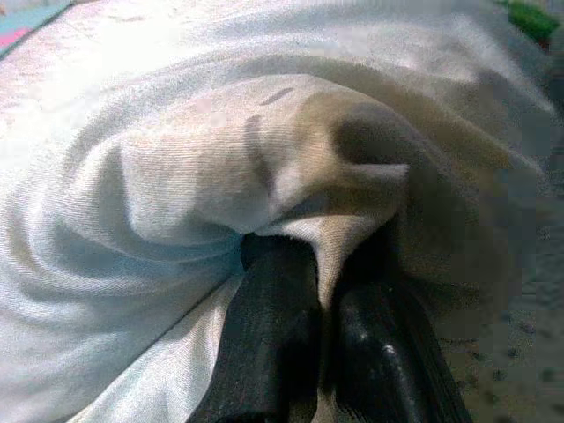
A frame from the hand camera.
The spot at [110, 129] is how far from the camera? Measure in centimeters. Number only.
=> 7.8
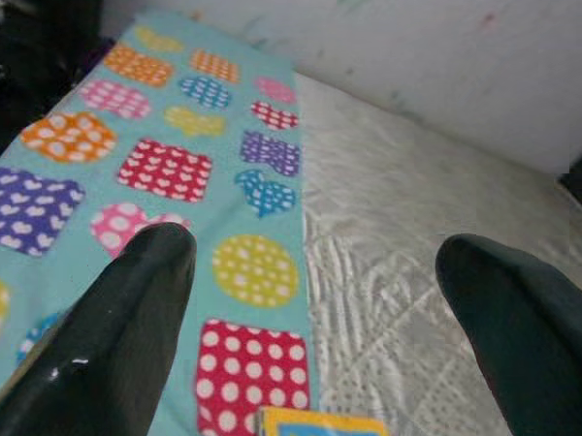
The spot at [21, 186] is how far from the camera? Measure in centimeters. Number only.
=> 50.5
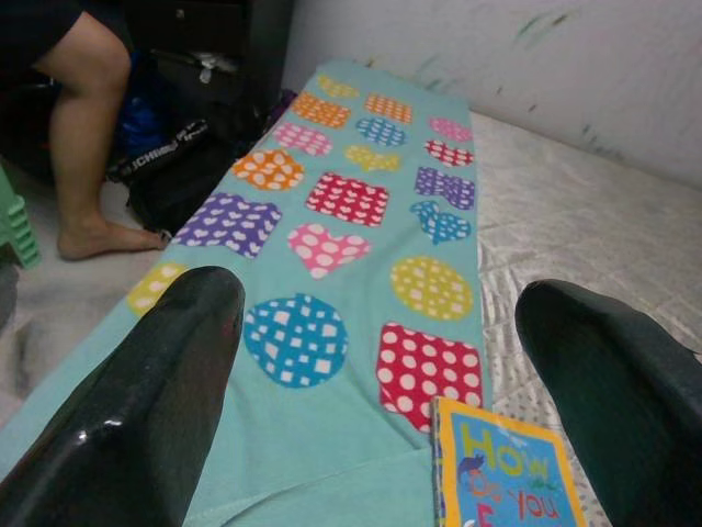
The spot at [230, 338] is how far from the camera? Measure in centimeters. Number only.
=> 9.3
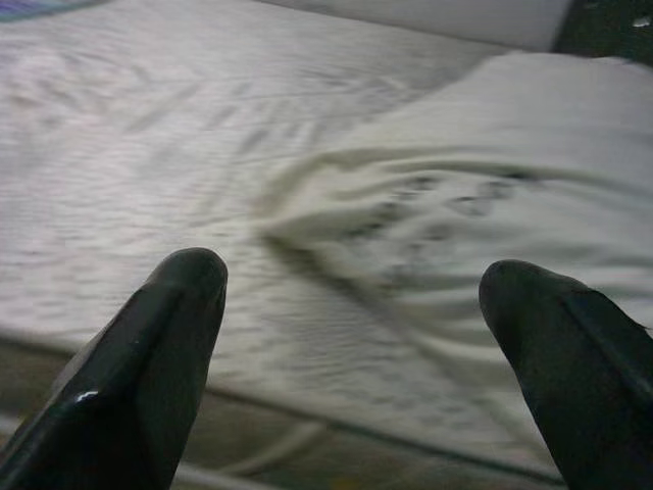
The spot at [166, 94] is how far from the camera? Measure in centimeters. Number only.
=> 64.6
